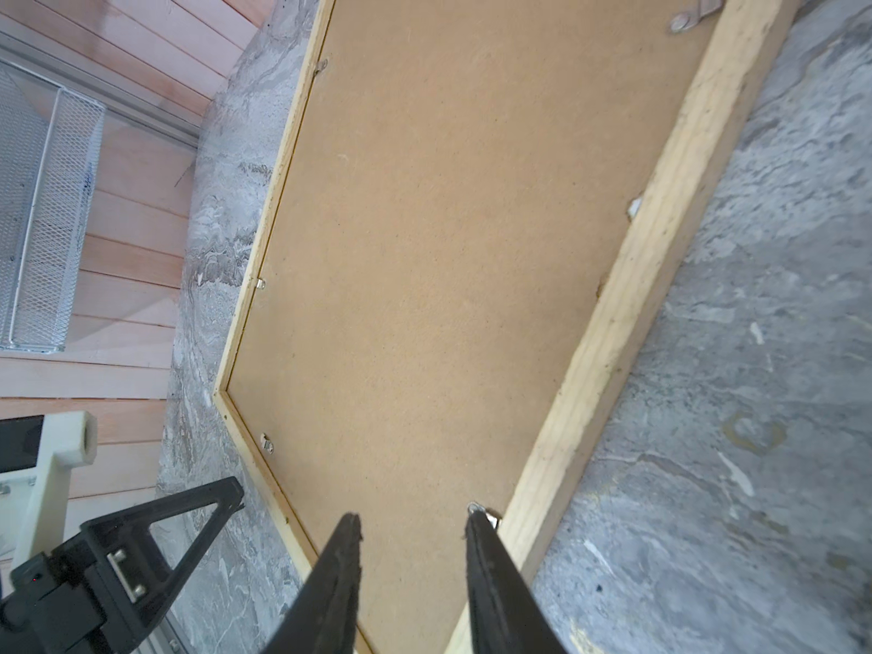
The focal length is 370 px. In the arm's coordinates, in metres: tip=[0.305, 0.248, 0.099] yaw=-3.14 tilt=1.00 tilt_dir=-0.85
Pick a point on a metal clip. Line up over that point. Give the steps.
Metal clip: at (684, 21)
Spot straight below the gripper: (542, 488)
Error right in the picture ≈ 0.068 m
Error up in the picture ≈ 0.159 m
Picture right, in the arm's axes = (cos(yaw), sin(yaw)) = (cos(-3.14), sin(-3.14)) = (-1.000, -0.002)
Picture up, in the arm's axes = (-sin(yaw), cos(yaw)) = (0.002, -1.000)
Move = error right × picture right + error up × picture up = 0.068 × (-1.000, -0.002) + 0.159 × (0.002, -1.000) = (-0.068, -0.159) m
New position = tip + move = (0.305, 0.248) + (-0.068, -0.159) = (0.237, 0.089) m
Distance to move = √((-0.068)² + (-0.159)²) = 0.173 m
Lined up before moving (within 0.02 m)? 0.173 ≥ 0.02, so no
